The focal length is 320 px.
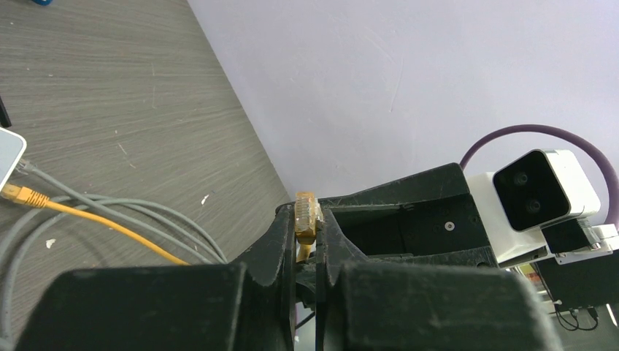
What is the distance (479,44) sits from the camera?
24.94 inches

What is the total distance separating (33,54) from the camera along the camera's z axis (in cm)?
36.4

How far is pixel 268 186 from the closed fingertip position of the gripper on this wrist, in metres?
0.59

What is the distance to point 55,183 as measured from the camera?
319 millimetres

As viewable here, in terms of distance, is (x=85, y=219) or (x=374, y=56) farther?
(x=374, y=56)

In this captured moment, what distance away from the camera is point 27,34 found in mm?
368

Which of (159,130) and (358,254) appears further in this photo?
(159,130)

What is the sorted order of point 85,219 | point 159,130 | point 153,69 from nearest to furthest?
point 85,219 → point 159,130 → point 153,69

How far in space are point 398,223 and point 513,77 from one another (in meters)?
0.60

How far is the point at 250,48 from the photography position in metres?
0.75

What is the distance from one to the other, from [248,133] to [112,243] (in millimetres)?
434

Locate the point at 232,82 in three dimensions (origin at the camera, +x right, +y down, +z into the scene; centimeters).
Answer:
(-19.1, -23.7, 78.2)

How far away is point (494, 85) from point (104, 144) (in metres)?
0.71

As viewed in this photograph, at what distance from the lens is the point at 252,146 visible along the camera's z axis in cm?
73.7

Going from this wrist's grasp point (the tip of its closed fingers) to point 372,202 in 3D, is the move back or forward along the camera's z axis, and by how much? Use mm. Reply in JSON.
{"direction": "forward", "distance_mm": 38}

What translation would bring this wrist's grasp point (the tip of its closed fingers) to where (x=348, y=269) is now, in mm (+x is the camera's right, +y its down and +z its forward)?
(7, -8, -115)

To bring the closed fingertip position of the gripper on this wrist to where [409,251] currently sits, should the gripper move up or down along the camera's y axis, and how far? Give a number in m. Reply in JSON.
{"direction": "down", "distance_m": 0.030}

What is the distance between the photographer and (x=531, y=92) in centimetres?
63.3

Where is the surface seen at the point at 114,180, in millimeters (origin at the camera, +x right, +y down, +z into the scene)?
(-244, 3, 391)

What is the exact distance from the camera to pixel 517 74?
0.63 metres

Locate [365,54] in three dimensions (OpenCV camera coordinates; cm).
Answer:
(12.3, -27.1, 69.2)

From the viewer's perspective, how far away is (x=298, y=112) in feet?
2.50

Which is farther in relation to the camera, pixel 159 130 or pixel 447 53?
pixel 447 53

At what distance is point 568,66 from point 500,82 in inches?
4.68

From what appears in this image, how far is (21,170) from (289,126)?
538mm

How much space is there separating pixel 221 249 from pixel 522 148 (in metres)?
0.64

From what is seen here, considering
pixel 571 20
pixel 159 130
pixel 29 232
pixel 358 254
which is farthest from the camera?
pixel 571 20
